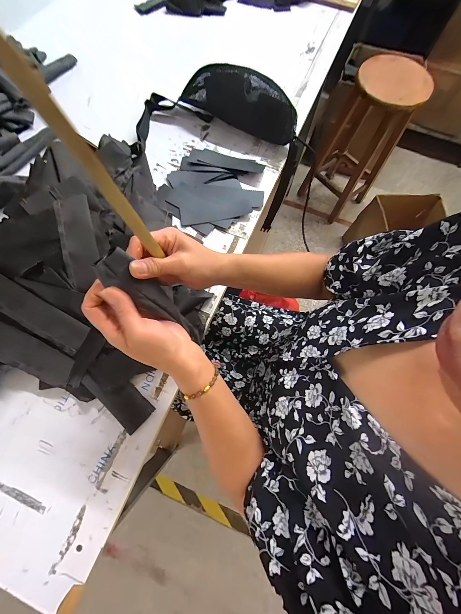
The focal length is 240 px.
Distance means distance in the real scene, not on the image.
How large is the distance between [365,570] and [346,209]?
65.97 inches

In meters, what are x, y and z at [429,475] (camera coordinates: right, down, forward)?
(0.137, 0.116, 0.166)

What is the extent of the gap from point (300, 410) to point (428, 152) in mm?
2001

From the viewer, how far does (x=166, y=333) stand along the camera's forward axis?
27.8cm

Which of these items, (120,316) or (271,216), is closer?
(120,316)

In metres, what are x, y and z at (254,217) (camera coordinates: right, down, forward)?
(0.052, -0.189, 0.512)

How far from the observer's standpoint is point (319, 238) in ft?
4.657

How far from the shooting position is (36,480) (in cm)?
35.4

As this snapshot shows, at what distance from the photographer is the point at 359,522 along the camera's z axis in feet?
0.630

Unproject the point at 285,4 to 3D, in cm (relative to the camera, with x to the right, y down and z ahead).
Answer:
(17.3, -94.9, 75.7)

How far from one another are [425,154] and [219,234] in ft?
5.940

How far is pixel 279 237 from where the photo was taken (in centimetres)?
139.0

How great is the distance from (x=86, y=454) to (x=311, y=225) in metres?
1.458

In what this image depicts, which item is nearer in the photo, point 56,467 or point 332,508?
point 332,508

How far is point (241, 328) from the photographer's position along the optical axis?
58.4 centimetres

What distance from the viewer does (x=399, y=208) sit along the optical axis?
1.130 meters

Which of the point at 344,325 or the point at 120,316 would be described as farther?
the point at 344,325

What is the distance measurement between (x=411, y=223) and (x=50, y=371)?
1538 millimetres

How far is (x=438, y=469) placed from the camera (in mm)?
164

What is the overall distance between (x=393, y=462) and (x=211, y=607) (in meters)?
1.274

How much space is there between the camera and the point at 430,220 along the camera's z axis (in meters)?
1.195

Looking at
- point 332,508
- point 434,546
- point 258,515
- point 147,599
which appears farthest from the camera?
point 147,599

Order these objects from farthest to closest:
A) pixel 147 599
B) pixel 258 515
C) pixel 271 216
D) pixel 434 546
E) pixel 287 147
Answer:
1. pixel 147 599
2. pixel 271 216
3. pixel 287 147
4. pixel 258 515
5. pixel 434 546
